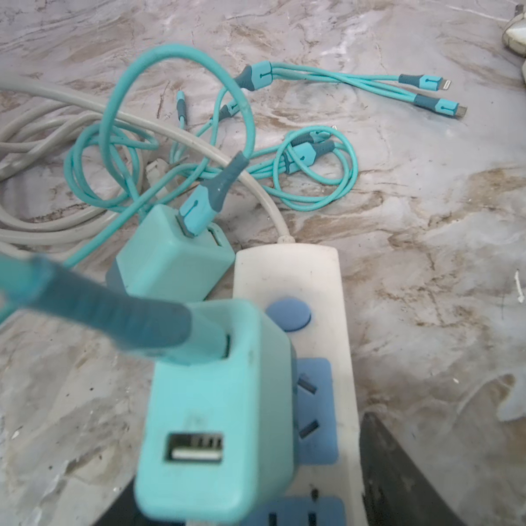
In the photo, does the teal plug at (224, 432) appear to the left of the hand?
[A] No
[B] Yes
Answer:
[B]
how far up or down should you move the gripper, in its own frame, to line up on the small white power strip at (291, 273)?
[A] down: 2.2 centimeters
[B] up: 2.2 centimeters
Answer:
[B]
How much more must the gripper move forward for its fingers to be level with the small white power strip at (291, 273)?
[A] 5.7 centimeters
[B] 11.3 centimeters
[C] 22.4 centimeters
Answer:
[A]
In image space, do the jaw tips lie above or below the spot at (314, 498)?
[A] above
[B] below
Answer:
[A]
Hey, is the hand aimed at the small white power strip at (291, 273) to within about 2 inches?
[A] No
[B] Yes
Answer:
[B]
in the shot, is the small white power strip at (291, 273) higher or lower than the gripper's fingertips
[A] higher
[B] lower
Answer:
[A]
